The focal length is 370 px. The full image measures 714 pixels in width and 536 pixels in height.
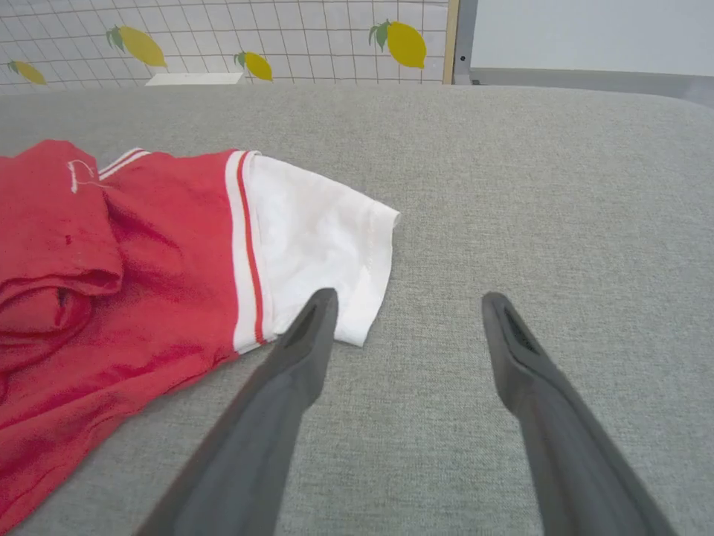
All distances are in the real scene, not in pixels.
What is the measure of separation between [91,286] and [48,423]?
0.202 ft

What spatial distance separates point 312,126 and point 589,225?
0.224 m

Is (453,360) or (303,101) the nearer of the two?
(453,360)

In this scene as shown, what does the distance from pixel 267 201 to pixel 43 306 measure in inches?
4.53

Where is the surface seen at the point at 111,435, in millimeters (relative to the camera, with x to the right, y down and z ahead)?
(-111, 76, 175)

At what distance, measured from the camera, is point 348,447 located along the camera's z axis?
0.159 m

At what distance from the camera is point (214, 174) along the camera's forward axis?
23.3cm

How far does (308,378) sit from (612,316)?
17.8 centimetres

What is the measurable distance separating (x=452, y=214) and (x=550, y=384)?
172 mm

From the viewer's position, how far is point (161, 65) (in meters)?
0.887

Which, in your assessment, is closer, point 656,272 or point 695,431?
point 695,431

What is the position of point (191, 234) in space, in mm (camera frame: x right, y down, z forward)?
(-91, -18, 215)

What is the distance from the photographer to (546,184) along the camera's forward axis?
0.800ft

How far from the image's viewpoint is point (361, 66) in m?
0.814

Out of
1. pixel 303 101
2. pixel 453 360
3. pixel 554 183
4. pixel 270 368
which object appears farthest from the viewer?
pixel 303 101

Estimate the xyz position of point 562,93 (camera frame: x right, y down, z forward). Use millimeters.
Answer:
(198, -168, 331)

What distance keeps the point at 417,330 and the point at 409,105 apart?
22.3 centimetres

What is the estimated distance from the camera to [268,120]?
320 mm

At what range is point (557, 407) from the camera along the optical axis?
0.067 meters

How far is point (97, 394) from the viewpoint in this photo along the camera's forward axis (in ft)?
0.568

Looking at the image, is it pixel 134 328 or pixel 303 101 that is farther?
pixel 303 101

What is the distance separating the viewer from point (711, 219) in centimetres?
21.9

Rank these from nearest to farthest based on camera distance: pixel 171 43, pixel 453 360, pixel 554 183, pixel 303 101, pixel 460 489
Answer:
pixel 460 489
pixel 453 360
pixel 554 183
pixel 303 101
pixel 171 43
